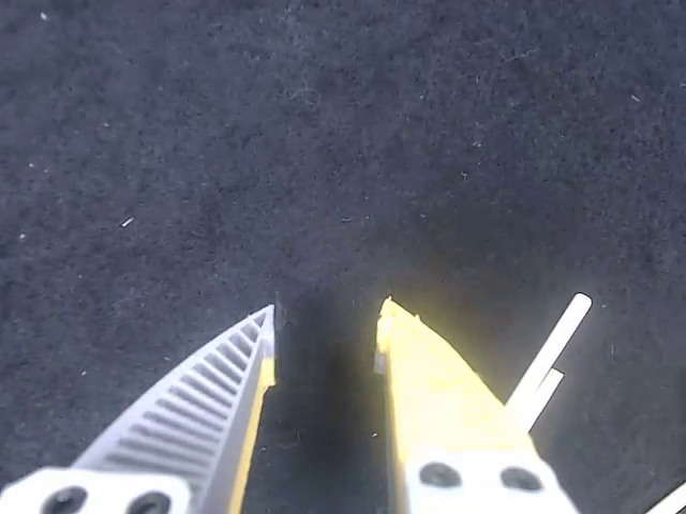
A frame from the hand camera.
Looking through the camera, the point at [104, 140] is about 12.7 centimetres away.
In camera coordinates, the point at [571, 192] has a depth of 15.7 centimetres.
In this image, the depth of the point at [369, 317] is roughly 14.7 centimetres.
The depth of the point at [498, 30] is 14.6 centimetres.
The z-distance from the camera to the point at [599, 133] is 15.6 centimetres.
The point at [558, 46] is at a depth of 15.0 centimetres.
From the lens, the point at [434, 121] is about 14.5 centimetres away.
